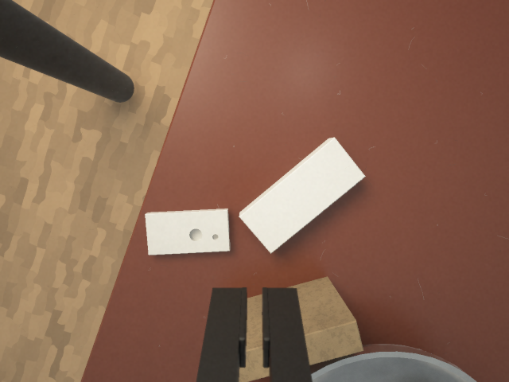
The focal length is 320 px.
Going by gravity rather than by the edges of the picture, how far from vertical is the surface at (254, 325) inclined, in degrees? 0°
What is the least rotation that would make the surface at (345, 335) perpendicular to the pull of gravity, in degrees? 0°
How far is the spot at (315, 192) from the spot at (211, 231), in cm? 10.0 centimeters
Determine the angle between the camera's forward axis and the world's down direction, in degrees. 7°
